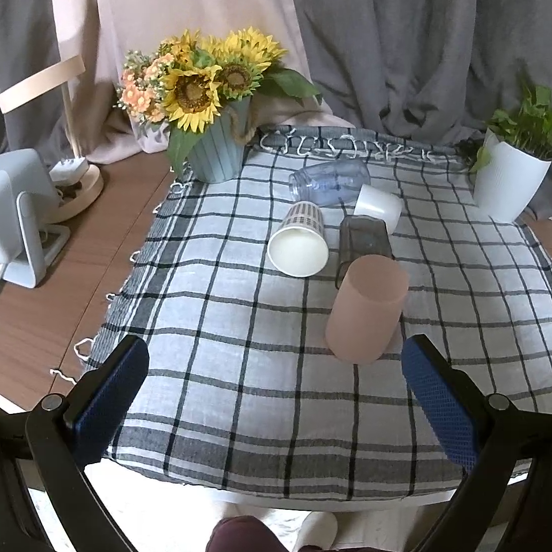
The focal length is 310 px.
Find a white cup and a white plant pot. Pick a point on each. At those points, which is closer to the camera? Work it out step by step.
White cup: at (296, 247), depth ≈ 37.9 cm
White plant pot: at (505, 186), depth ≈ 43.4 cm
Comparison: 37.9 < 43.4
Answer: white cup
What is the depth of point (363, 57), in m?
0.478
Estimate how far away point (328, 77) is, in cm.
59.2
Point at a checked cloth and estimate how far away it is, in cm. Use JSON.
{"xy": [246, 404], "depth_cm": 28.9}
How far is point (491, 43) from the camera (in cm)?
39.6
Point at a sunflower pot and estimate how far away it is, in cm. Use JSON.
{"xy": [215, 158], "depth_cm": 52.9}
